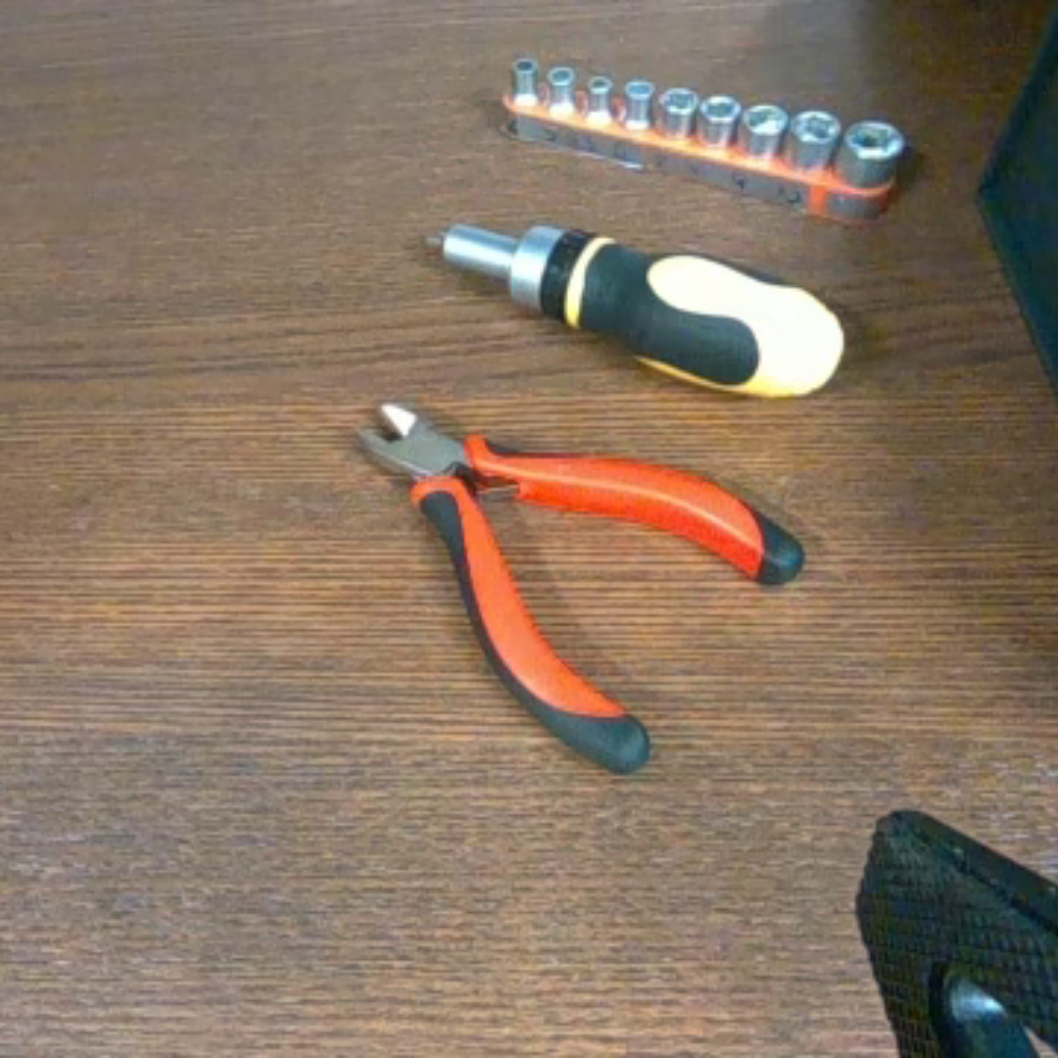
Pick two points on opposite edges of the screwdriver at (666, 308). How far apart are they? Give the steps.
Real span ≈ 11.2 cm
Edges: (444, 234), (834, 365)
Span in the image = √((834 - 444)² + (365 - 234)²) = 411 px
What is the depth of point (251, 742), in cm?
21.3
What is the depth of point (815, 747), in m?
0.198
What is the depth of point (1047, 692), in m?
0.198
